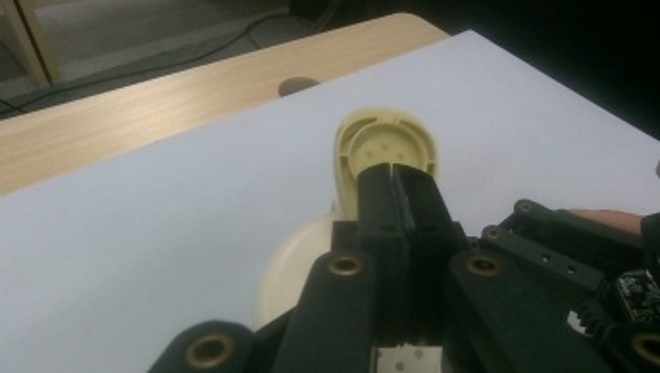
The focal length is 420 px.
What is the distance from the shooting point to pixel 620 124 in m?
0.409

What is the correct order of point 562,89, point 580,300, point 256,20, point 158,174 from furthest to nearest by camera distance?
point 256,20, point 562,89, point 158,174, point 580,300

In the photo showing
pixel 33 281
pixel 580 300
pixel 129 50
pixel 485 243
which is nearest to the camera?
pixel 580 300

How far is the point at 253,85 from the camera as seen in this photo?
0.405 meters

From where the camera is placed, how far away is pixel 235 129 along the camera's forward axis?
1.080 ft

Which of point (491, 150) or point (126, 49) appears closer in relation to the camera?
point (491, 150)

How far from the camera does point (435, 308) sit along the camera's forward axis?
0.262 ft

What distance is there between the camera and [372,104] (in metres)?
0.374

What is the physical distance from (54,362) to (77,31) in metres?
1.733

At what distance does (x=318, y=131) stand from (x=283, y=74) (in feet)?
0.374

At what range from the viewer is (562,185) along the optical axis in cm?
33.6

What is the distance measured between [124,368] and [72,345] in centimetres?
2.9

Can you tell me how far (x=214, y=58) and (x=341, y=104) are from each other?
53.65 inches

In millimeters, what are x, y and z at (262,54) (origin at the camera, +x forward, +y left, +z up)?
(442, 71, 140)

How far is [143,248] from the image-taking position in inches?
9.95

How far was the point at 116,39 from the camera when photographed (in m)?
1.590

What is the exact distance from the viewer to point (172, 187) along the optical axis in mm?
285

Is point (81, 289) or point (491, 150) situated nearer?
point (81, 289)

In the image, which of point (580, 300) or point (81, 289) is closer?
point (580, 300)

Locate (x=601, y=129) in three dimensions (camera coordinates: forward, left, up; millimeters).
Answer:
(397, -269, 56)

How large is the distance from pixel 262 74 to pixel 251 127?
0.358 feet

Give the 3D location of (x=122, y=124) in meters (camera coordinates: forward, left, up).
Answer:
(0.348, 0.170, 0.052)

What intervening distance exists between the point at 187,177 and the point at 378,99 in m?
0.183
